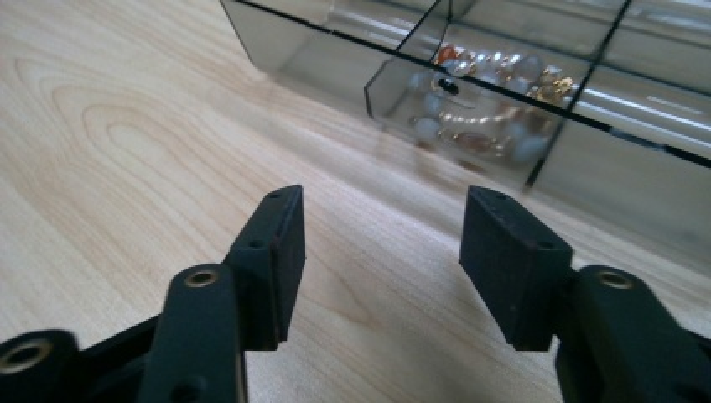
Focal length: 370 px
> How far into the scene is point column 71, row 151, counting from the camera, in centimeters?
Looking through the camera, point column 71, row 151 is about 16.5 centimeters away.
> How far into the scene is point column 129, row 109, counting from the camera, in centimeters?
Looking through the camera, point column 129, row 109 is about 17.2 centimeters away.
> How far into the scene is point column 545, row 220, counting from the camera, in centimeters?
Looking through the camera, point column 545, row 220 is about 11.8 centimeters away.
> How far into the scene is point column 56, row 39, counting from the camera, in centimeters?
Looking through the camera, point column 56, row 39 is about 21.1 centimeters away.
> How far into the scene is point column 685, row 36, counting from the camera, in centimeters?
Looking through the camera, point column 685, row 36 is about 14.2 centimeters away.
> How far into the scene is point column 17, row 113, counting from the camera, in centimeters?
Looking through the camera, point column 17, row 113 is about 18.4 centimeters away.
